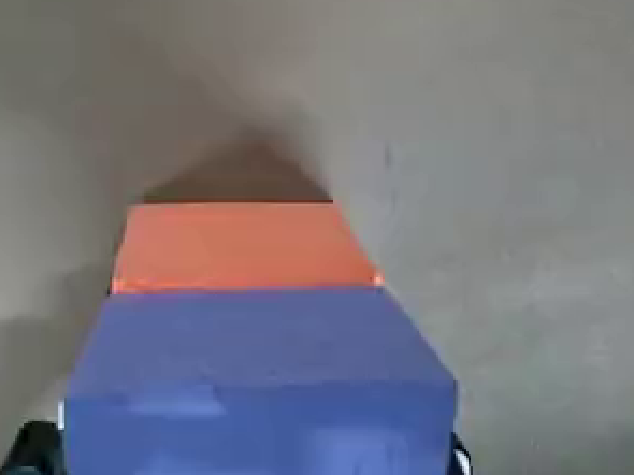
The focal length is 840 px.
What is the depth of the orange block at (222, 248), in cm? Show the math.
True span ~ 5.9 cm
Endpoints: (119, 248), (359, 248)
Apparent span = 359 - 119 = 240 px
Distance from the camera = focal length * true span / apparent span = 840 * 5.9 / 240 = 20.6 cm
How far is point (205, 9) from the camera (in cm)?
22.9
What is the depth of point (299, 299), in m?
0.17
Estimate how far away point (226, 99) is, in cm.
23.5
